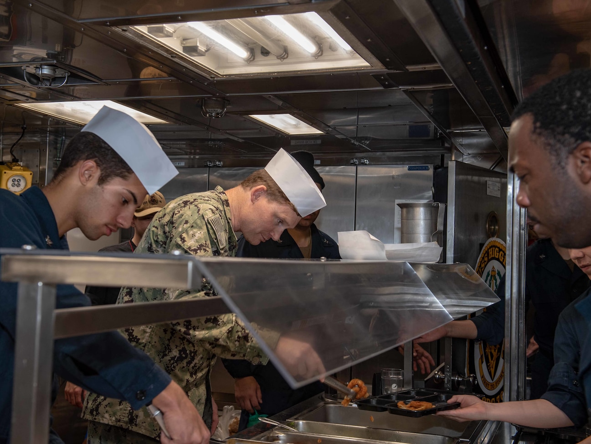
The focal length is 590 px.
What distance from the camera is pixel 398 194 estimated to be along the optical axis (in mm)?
4253

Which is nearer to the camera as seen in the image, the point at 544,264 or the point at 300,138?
the point at 544,264

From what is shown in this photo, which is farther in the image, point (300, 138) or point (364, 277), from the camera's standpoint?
point (300, 138)

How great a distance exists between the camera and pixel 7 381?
1142mm

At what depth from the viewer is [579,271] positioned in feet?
9.66

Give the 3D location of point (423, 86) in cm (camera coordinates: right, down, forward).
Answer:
(53, -56, 246)

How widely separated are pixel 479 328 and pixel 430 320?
111 cm

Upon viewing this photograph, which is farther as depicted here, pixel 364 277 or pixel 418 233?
pixel 418 233

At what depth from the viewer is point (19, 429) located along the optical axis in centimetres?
79

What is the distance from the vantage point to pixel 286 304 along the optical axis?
107cm

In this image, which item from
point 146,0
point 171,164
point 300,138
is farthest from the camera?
point 300,138

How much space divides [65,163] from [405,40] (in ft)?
3.82

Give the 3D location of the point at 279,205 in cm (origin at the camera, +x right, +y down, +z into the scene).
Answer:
(-6, -6, 201)

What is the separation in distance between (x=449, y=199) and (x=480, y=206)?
49 cm

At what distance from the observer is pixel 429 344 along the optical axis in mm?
3704

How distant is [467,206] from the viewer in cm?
306

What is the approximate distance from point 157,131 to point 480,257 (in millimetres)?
2201

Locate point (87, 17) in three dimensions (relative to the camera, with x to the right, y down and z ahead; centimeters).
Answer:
(-66, -64, 186)

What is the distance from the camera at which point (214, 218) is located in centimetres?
173

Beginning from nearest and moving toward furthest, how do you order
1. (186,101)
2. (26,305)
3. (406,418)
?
(26,305), (406,418), (186,101)

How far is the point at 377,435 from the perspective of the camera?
2.08m

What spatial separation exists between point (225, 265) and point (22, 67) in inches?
84.0

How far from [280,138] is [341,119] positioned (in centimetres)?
80
